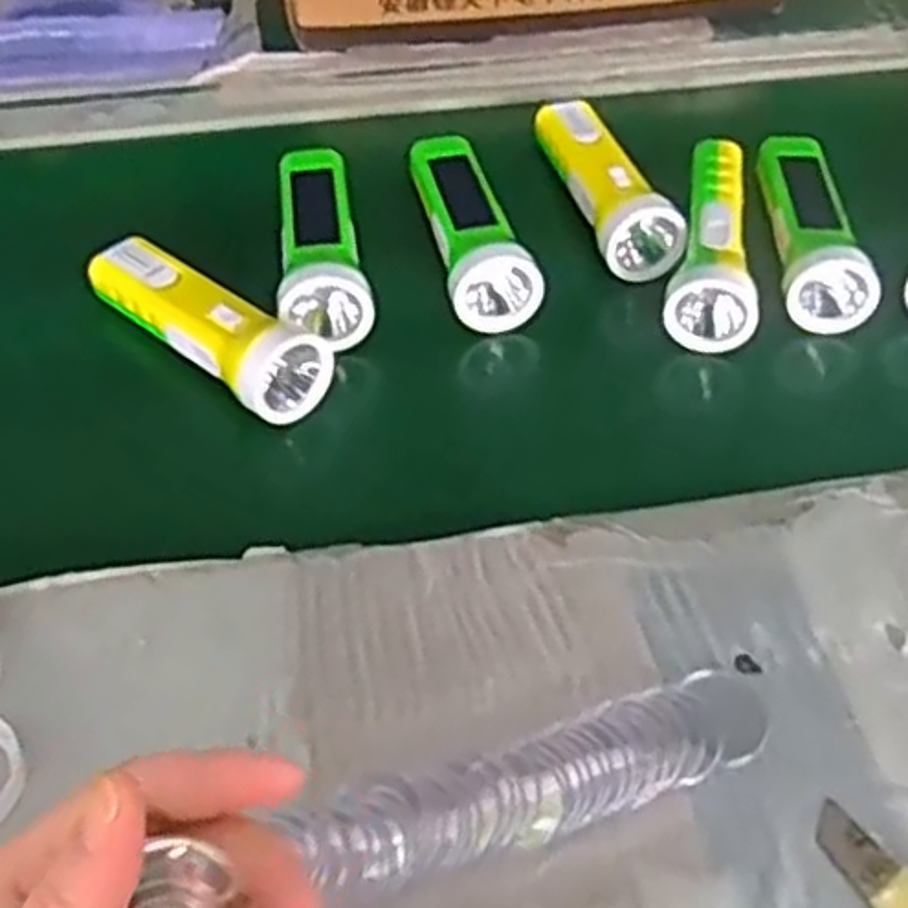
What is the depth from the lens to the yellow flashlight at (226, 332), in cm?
64.7
